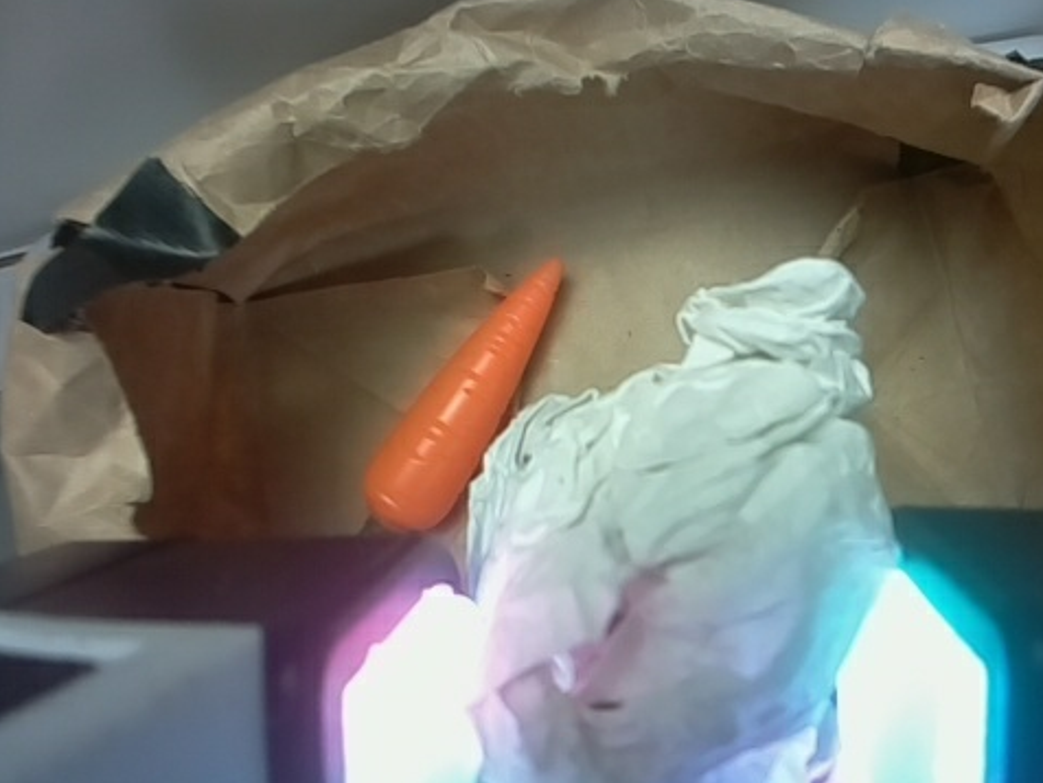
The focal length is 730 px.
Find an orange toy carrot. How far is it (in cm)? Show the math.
Location: (423, 468)
Opposite edges: (441, 372), (503, 414)
Size in pixels = √((503 - 441)² + (414 - 372)²) = 75 px
True size ≈ 2.4 cm
Distance = focal length · true size / size in pixels = 730 · 2.4 / 75 = 23.4 cm
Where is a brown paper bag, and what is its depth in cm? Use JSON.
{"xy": [656, 134], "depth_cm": 23.4}
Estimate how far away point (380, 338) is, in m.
0.24
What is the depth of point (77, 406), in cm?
13.4
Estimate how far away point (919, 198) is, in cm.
24.0
